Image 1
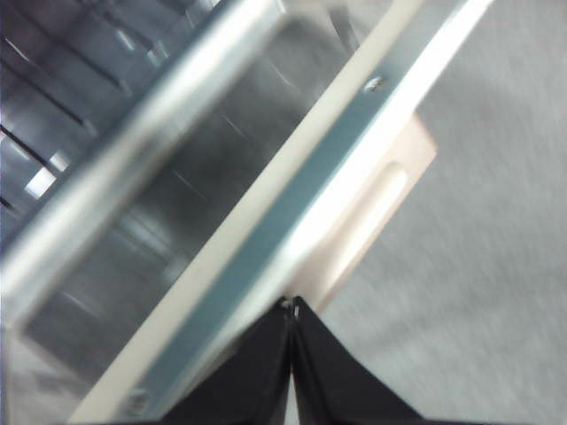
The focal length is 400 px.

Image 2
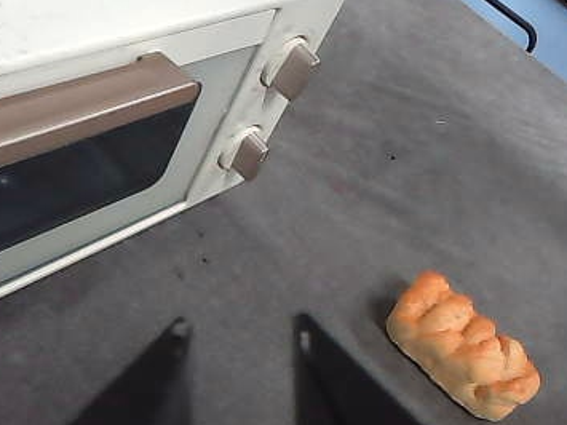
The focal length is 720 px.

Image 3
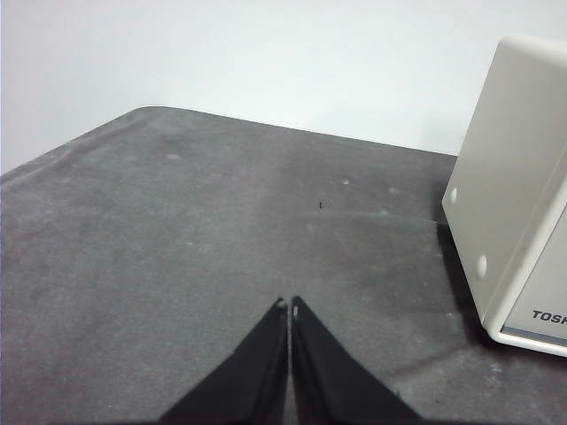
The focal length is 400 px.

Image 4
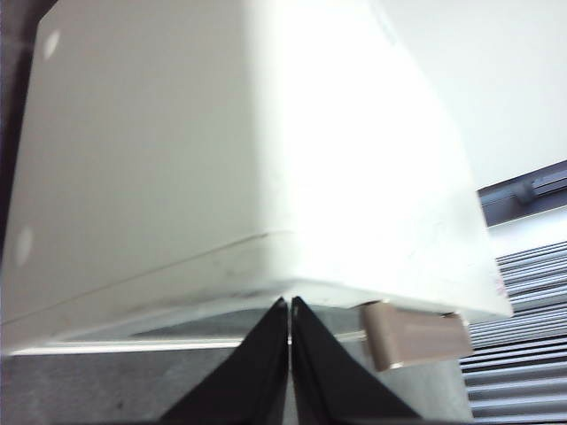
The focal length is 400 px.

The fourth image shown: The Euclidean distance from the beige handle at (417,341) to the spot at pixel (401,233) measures 5.2 centimetres.
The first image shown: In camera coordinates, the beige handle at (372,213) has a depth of 13.5 centimetres.
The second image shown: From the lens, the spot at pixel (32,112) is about 26.5 centimetres away.
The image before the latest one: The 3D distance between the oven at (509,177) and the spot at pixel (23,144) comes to 83.1 centimetres.
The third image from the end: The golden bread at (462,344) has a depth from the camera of 49.9 centimetres.
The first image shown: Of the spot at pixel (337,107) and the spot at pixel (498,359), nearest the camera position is the spot at pixel (337,107).
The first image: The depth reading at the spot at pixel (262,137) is 27.5 centimetres.
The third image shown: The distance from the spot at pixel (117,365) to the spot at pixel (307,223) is 23.4 centimetres.
